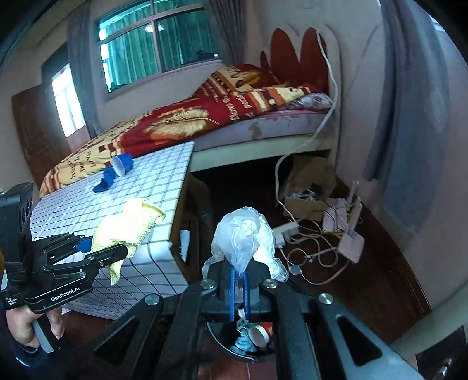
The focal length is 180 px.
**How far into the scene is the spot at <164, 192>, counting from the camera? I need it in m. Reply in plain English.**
The spot at <164, 192> sits 0.389 metres from the camera.

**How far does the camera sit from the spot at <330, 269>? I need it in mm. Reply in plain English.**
The z-distance from the camera to the spot at <330, 269> is 605 millimetres.

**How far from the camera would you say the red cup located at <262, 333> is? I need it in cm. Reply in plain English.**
The distance between the lens and the red cup located at <262, 333> is 36.1 centimetres.

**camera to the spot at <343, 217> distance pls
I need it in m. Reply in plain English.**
The distance between the lens and the spot at <343, 217> is 0.753 metres.

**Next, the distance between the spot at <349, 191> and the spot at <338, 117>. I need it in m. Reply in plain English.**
A string stretched from the spot at <349, 191> to the spot at <338, 117> would measure 0.402 metres.

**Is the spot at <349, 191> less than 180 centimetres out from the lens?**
yes

